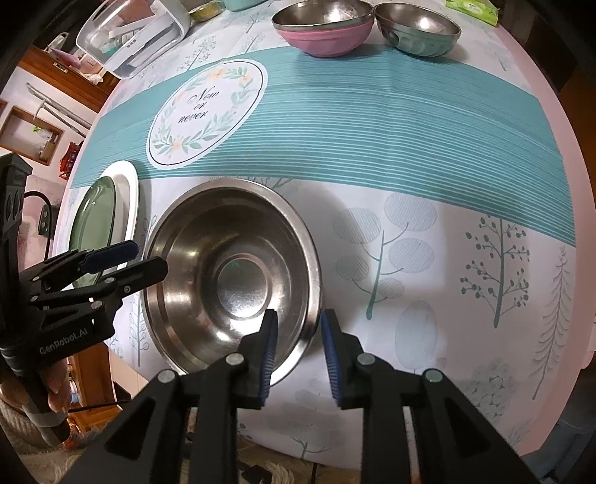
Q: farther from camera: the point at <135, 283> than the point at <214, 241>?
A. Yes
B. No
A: B. No
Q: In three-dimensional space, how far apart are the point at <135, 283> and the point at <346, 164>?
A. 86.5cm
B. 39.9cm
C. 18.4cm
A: C. 18.4cm
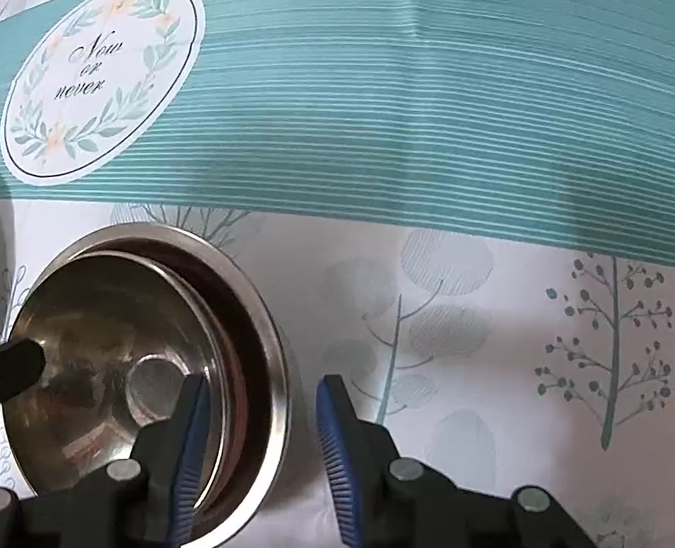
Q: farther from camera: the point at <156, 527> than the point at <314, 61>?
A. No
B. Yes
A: A. No
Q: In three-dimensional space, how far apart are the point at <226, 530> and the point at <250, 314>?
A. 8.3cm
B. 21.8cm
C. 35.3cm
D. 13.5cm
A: A. 8.3cm
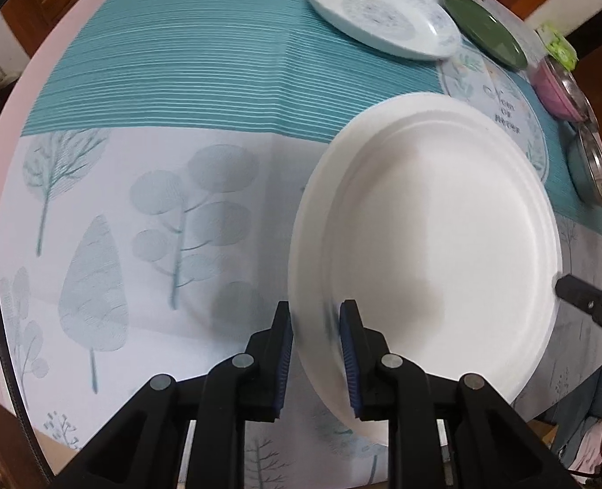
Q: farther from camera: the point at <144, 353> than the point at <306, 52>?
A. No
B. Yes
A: A. No
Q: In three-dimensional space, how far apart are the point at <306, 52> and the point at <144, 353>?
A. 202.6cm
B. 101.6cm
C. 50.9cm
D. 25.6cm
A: D. 25.6cm
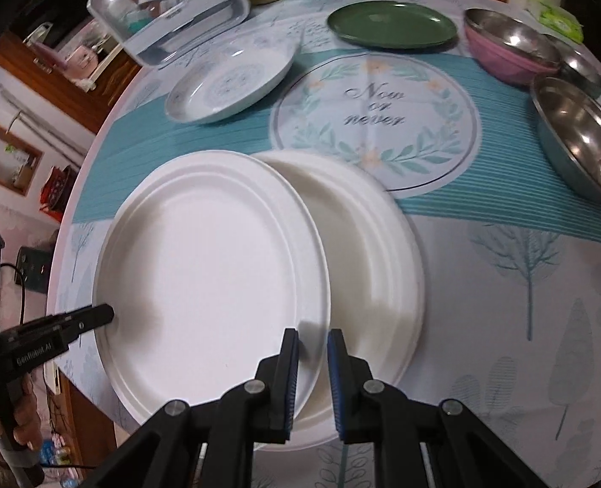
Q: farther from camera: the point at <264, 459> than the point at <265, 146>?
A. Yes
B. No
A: B. No
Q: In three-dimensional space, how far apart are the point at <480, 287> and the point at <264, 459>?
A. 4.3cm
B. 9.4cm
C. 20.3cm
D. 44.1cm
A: C. 20.3cm
